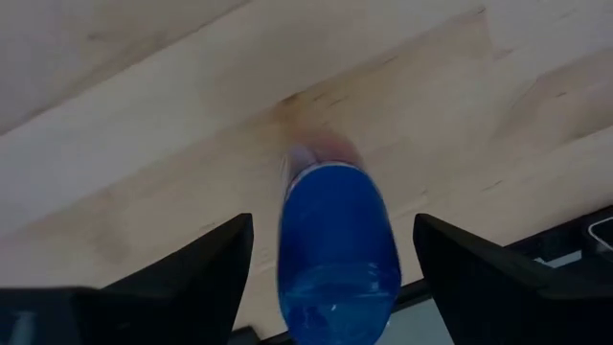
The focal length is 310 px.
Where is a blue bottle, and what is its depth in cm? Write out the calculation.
Location: (339, 266)
Edge pixels: (279, 253), (397, 253)
Span in the image = 397 - 279 = 118 px
Real span ≈ 3.8 cm
Depth = focal length · real span / span in the image = 310 · 3.8 / 118 = 10.0 cm
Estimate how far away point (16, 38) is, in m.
0.146
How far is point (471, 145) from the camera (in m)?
0.178
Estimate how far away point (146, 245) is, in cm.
19.9
